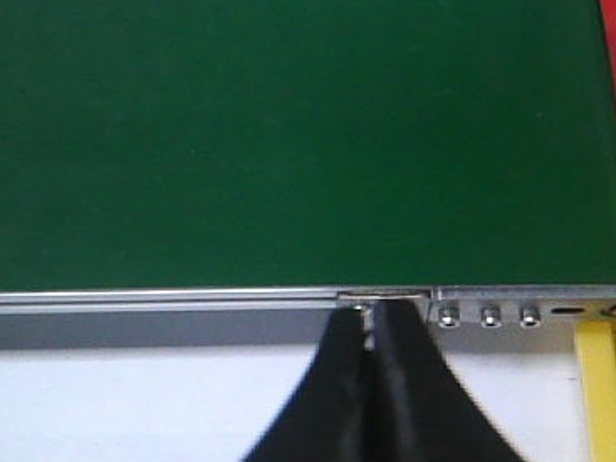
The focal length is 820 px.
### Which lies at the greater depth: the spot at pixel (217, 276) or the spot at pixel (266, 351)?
the spot at pixel (266, 351)

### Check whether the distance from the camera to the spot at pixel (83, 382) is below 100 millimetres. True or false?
false

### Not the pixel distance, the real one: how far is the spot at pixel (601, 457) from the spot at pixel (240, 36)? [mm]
~212 millimetres

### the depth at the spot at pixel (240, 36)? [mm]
~330 millimetres

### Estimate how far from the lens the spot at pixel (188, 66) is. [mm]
~326 millimetres

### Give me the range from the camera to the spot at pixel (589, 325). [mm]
~318 millimetres

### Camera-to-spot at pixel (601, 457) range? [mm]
~311 millimetres

